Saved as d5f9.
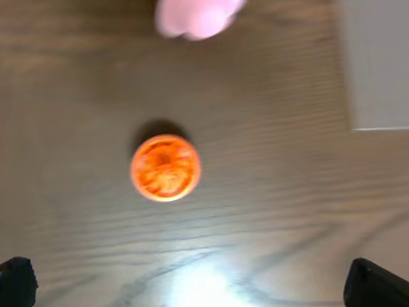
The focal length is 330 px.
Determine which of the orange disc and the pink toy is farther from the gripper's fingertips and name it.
pink toy
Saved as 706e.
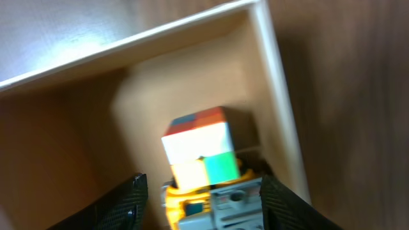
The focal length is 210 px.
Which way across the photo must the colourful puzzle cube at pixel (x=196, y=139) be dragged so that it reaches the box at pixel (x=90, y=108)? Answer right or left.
left
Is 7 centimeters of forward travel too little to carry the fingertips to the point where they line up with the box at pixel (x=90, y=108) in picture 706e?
yep
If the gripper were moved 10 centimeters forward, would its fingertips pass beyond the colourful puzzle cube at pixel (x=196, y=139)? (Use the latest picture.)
yep
